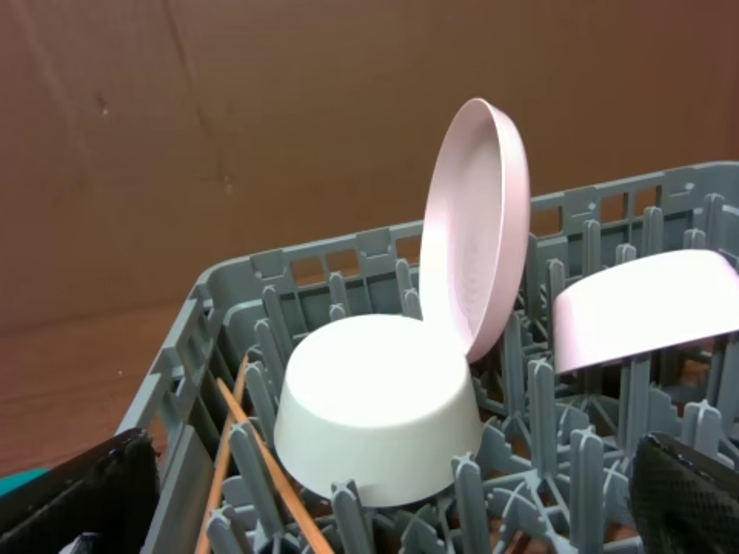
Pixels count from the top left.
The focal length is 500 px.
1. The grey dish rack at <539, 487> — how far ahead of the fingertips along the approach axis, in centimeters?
13.5 cm
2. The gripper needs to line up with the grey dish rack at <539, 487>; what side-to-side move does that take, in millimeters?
82 mm to the right
